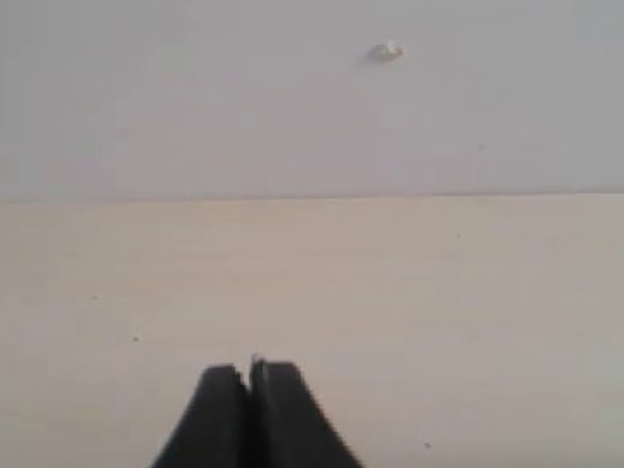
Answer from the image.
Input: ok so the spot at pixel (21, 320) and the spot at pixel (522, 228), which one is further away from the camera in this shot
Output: the spot at pixel (522, 228)
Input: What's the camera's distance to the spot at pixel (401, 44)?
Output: approximately 65.1 centimeters
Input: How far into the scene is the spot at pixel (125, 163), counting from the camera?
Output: approximately 68.6 centimeters
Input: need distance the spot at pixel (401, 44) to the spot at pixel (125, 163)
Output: approximately 24.0 centimeters
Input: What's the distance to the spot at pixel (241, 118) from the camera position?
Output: approximately 67.3 centimeters
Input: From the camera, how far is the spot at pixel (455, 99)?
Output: approximately 68.1 centimeters
